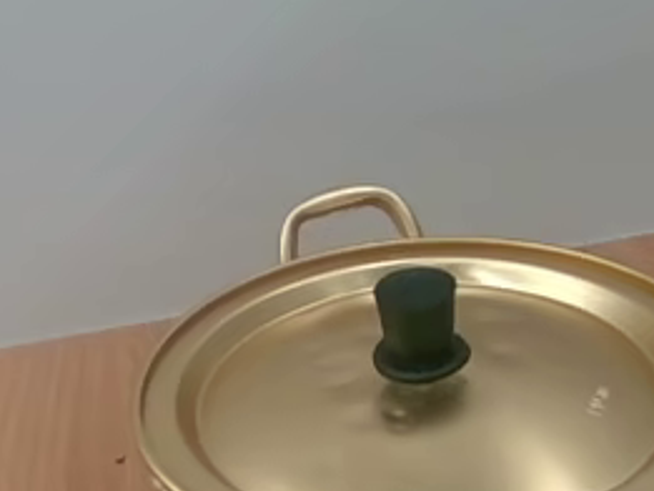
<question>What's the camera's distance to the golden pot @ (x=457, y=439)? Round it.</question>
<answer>It's 10 in away.</answer>
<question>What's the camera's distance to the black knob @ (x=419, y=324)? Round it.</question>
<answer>It's 11 in away.</answer>
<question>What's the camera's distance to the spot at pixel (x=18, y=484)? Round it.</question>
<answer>It's 15 in away.</answer>
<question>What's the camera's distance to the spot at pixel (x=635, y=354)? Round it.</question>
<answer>It's 12 in away.</answer>
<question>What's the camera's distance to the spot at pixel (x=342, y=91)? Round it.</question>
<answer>It's 18 in away.</answer>
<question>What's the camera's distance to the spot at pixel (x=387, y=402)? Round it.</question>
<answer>It's 11 in away.</answer>
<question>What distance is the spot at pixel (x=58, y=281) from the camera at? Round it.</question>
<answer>The camera is 19 in from the spot at pixel (x=58, y=281).</answer>
